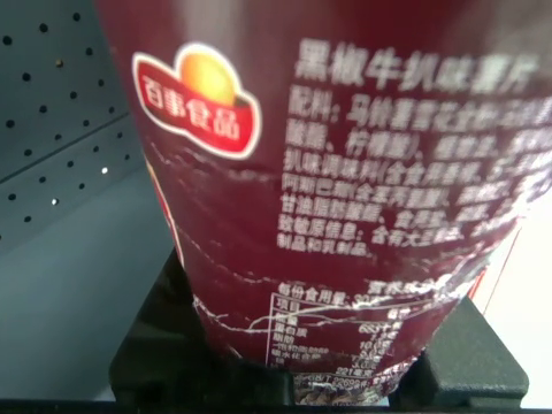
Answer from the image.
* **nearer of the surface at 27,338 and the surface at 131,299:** the surface at 27,338
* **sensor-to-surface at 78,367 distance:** 0.361 meters
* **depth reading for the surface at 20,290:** 0.285 meters
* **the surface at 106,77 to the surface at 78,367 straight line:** 0.277 meters
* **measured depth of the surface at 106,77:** 0.283 meters
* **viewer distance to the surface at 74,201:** 0.297 meters
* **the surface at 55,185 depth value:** 0.280 meters
